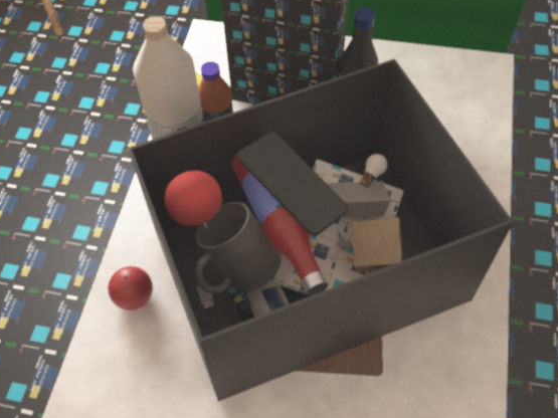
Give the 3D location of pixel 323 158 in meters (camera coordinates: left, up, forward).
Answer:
(-0.071, 0.082, 1.093)

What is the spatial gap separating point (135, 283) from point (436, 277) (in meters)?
0.421

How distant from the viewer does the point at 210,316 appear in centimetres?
99.1

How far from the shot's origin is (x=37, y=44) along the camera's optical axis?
7.352 feet

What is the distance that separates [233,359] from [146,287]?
21.5cm

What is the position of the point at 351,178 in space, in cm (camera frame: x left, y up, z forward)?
(-10.9, 4.6, 102.0)

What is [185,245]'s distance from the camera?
41.64 inches

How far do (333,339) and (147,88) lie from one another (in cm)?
43.2

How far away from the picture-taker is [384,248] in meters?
0.933

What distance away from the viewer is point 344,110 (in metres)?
1.012

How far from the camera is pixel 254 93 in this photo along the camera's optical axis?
1.193 m

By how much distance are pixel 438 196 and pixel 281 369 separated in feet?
1.097

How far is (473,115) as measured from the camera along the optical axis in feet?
3.925

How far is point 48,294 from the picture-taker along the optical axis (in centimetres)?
172.8

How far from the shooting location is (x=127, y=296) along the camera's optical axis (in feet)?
3.135

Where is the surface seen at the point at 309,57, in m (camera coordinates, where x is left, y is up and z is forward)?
(-0.048, 0.243, 1.082)

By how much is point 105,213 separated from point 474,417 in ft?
4.080
